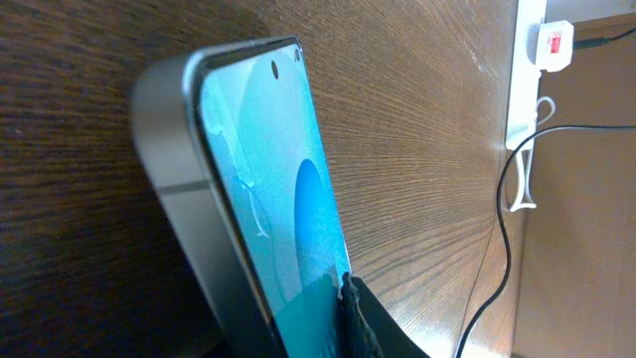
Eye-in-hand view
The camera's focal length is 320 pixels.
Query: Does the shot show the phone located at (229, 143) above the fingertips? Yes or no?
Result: Yes.
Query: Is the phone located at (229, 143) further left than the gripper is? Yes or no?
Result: Yes
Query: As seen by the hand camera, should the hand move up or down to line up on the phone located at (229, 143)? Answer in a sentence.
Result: In my own camera frame, to point at the phone located at (229, 143) I have to go up.
